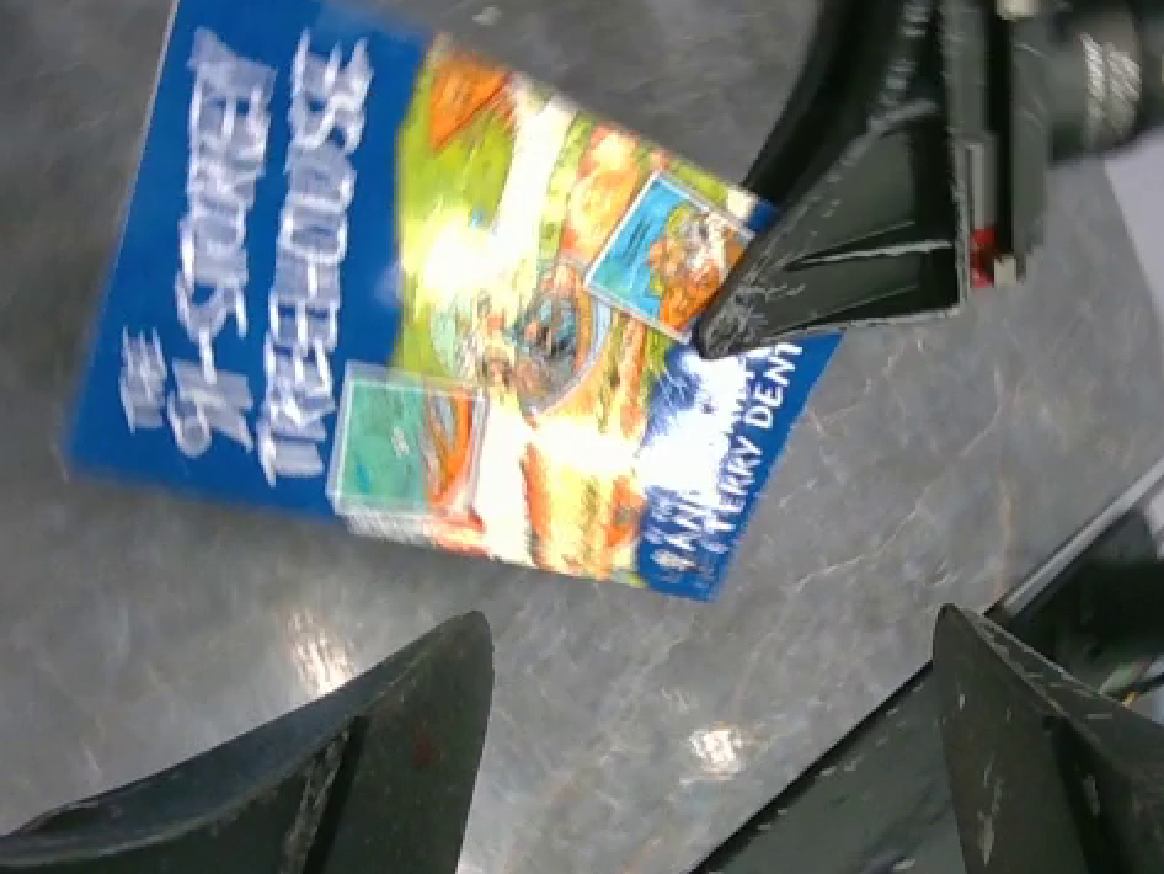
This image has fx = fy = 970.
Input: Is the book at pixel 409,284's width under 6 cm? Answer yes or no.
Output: no
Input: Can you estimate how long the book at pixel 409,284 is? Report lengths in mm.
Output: 192 mm
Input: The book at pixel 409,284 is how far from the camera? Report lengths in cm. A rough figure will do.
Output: 26 cm
